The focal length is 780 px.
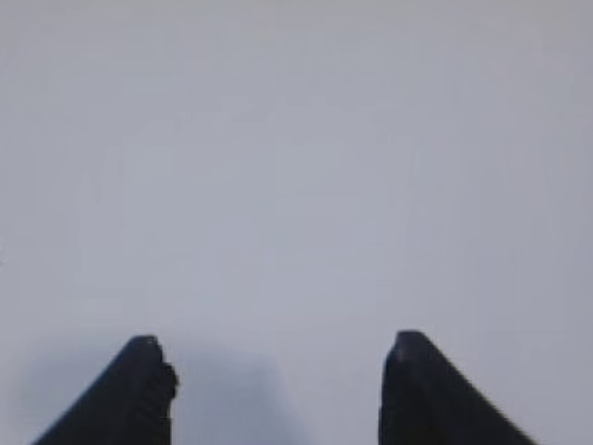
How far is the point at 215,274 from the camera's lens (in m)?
0.350

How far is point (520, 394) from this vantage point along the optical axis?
1.087ft

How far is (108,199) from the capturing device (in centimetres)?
36.5

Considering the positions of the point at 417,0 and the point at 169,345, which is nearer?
the point at 169,345

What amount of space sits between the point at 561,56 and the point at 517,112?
46mm

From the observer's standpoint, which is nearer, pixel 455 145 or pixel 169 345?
pixel 169 345

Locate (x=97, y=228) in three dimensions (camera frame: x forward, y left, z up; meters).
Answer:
(0.358, 0.092, -0.003)

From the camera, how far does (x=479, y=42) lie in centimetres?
41.8

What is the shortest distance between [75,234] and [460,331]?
0.583 ft

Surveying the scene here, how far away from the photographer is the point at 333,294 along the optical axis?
0.348 metres

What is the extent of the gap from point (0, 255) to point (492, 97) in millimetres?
251

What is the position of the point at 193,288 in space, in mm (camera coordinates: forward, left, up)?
(346, 46, -29)

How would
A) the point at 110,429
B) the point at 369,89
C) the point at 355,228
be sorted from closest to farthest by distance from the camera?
the point at 110,429
the point at 355,228
the point at 369,89

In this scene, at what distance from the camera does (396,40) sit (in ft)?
1.366

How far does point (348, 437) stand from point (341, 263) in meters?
0.077

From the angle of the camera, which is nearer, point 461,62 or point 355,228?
point 355,228

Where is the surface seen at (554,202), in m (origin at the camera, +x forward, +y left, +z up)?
(0.374, -0.122, 0.010)

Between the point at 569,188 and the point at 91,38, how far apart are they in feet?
0.836

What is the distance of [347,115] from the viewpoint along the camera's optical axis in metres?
0.393

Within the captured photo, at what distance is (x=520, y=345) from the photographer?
34.1cm

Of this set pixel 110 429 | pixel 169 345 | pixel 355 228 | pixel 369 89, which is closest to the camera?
pixel 110 429

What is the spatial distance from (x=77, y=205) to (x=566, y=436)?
9.25 inches

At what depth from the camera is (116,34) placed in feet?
1.347
